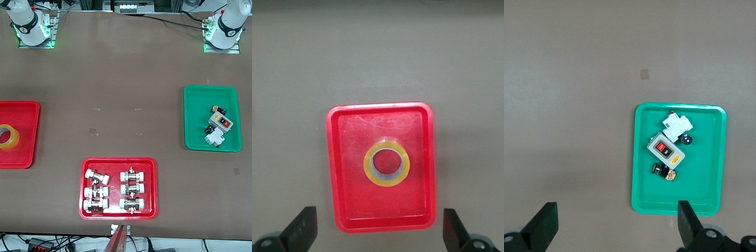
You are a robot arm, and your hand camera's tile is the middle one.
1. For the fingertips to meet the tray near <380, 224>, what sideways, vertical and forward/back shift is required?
Left by 2.9 cm, then down by 22.4 cm, then forward by 38.4 cm
